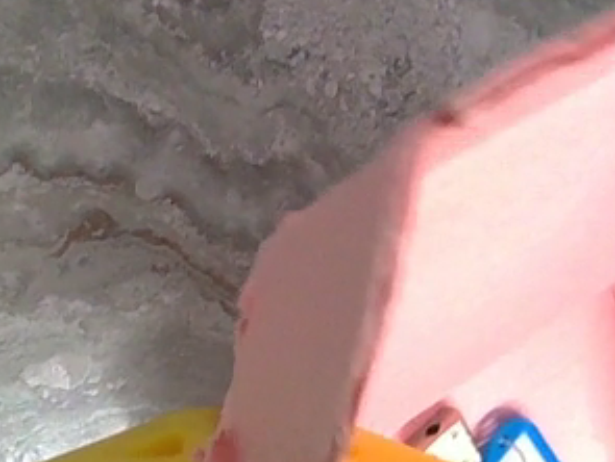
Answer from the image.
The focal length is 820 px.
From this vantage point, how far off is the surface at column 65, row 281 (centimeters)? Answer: roughly 17.5 centimeters
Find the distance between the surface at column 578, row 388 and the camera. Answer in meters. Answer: roughly 0.262 meters
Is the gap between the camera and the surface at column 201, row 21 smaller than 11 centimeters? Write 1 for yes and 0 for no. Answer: 0
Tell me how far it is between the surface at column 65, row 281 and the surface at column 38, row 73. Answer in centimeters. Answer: roughly 4.5 centimeters
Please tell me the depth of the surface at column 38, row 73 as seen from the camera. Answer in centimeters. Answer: roughly 16.1 centimeters
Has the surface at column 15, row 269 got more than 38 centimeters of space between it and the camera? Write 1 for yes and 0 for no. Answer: 0
